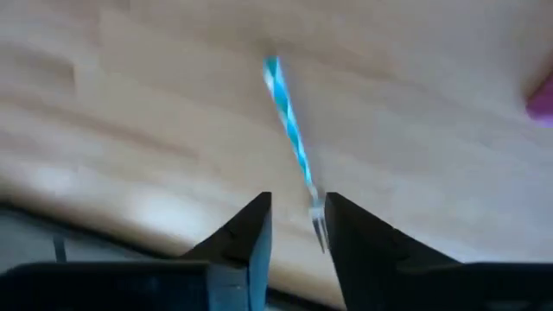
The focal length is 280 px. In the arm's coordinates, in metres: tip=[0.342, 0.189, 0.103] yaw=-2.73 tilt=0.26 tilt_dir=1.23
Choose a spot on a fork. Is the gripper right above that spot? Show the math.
Fork: pixel (289, 130)
Spot straight below the gripper: (320, 106)
Error right in the picture: about -0.022 m
Error up in the picture: about -0.018 m
Picture right, in the arm's axes = (cos(yaw), sin(yaw)) = (cos(-2.73), sin(-2.73)) = (-0.916, -0.400)
Picture up, in the arm's axes = (-sin(yaw), cos(yaw)) = (0.400, -0.916)
Move = error right * picture right + error up * picture up = -0.022 * (-0.916, -0.400) + (-0.018) * (0.400, -0.916) = (0.013, 0.025) m
Goal = tip + move = (0.342, 0.189) + (0.013, 0.025) = (0.355, 0.214) m
Length of the move = sqrt(0.013^2 + 0.025^2) = 0.028 m
Lined up (within 0.02 m)? 0.028 >= 0.02, so no
